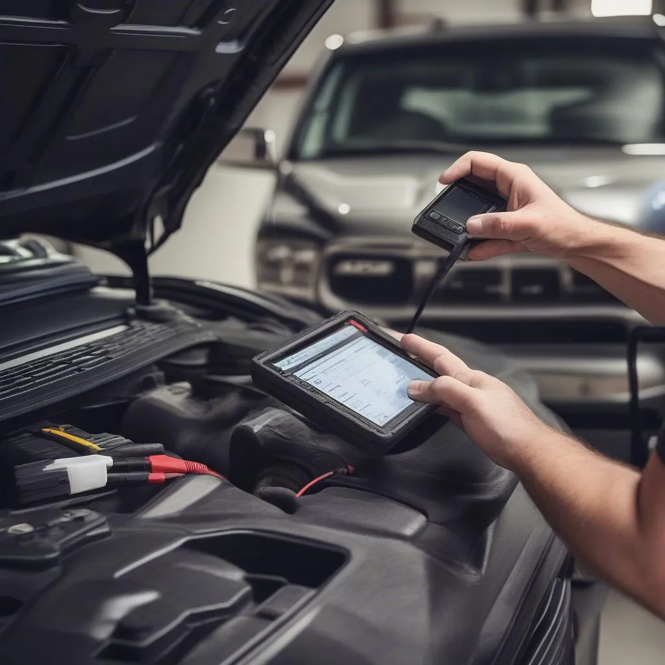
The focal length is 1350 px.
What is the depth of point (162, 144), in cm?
173.0
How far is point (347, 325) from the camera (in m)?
1.543
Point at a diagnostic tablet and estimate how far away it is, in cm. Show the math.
Pixel: (347, 381)
Endpoints: (262, 353), (431, 412)
Size in pixels = sqrt((431 - 262)**2 + (412 - 353)**2) = 179 px
Real size ~ 19.1 cm
Depth = focal length * real size / size in pixels = 1350 * 19.1 / 179 = 144.1 cm
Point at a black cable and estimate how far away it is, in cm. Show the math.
Pixel: (436, 283)
Endpoints: (406, 333), (461, 243)
Size in pixels = sqrt((461 - 406)**2 + (333 - 243)**2) = 105 px
Real size ~ 12.2 cm
Depth = focal length * real size / size in pixels = 1350 * 12.2 / 105 = 156.9 cm
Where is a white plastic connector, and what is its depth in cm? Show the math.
Pixel: (84, 471)
Endpoints: (44, 469), (108, 472)
Size in pixels = sqrt((108 - 44)**2 + (472 - 469)**2) = 64 px
Real size ~ 6.3 cm
Depth = focal length * real size / size in pixels = 1350 * 6.3 / 64 = 132.9 cm
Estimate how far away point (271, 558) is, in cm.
126.9
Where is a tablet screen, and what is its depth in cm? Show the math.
Pixel: (357, 374)
Endpoints: (296, 352), (413, 402)
Size in pixels = sqrt((413 - 296)**2 + (402 - 352)**2) = 127 px
Real size ~ 13.8 cm
Depth = focal length * real size / size in pixels = 1350 * 13.8 / 127 = 146.7 cm
